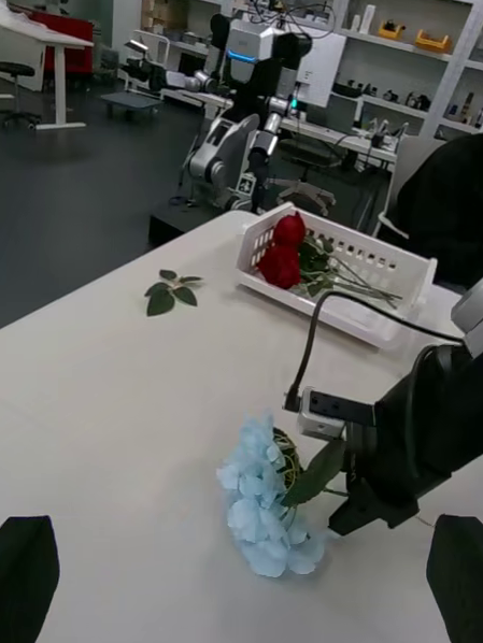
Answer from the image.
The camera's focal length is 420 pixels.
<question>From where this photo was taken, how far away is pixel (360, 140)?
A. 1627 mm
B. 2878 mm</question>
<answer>B</answer>
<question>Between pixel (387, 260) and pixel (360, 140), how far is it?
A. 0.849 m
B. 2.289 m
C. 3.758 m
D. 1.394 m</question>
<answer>B</answer>
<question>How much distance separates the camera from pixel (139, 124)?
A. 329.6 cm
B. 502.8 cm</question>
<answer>B</answer>
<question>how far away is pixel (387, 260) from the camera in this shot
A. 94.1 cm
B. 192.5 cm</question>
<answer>A</answer>
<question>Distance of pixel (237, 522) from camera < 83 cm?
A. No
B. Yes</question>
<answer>B</answer>
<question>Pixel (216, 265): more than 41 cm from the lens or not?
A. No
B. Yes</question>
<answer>B</answer>
